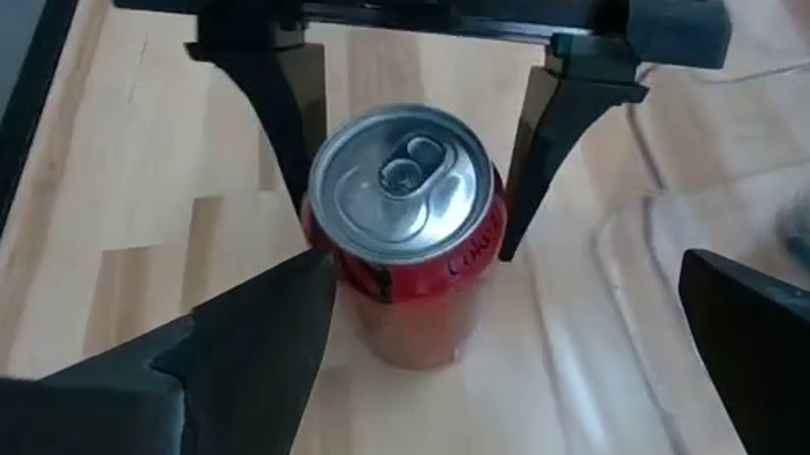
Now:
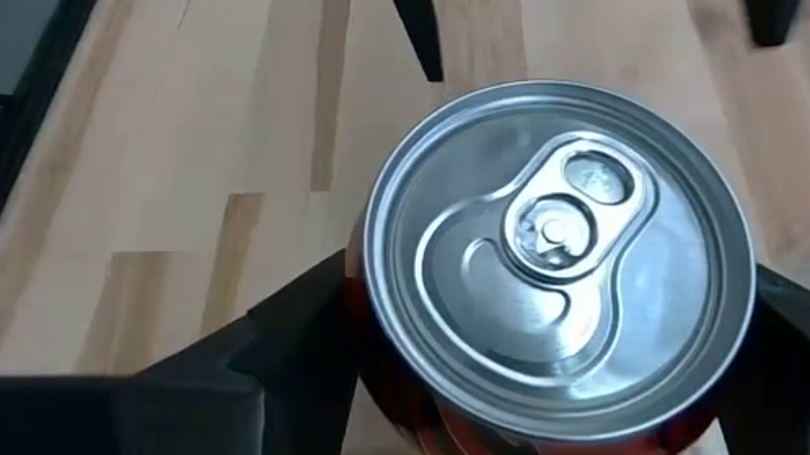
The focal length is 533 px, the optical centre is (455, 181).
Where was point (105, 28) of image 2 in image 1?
[74, 72]
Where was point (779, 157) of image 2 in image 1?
[606, 146]
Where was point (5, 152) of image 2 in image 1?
[0, 178]
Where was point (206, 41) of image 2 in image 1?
[163, 80]
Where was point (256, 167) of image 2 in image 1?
[214, 177]
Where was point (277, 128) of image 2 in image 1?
[229, 146]
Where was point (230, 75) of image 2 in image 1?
[187, 107]
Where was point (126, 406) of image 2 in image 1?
on the gripper
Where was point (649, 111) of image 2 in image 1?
[444, 121]
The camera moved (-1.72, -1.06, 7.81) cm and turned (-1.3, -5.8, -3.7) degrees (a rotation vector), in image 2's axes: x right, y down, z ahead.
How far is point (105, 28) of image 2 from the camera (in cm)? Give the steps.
Same point in image 1: (74, 72)
Lens distortion: small
Corrected for the turn = (74, 72) rotated by (1.3, 5.8, 3.7) degrees = (156, 45)
Disparity in x = 156 - 105 = 51 px
Pixels from centre = 156 - 455 = -299 px
Depth = (focal length · move right - pixels from centre · move ahead) / disparity = (533 · (-1.72) - (-299) · 7.81) / 51 = (-916.76 - (-2335.19)) / 51 = 1418.43 / 51 = 27.8 cm
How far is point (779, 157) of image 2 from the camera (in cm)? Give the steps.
Same point in image 1: (606, 146)
Lens distortion: small
Corrected for the turn = (606, 146) rotated by (1.3, 5.8, 3.7) degrees = (669, 144)
Disparity in x = 669 - 779 = -110 px
Pixels from centre = 669 - 455 = 214 px
Depth = (focal length · move right - pixels from centre · move ahead) / disparity = (533 · (-1.72) - 214 · 7.81) / (-110) = (-916.76 - 1671.34) / (-110) = -2588.1 / (-110) = 23.5 cm
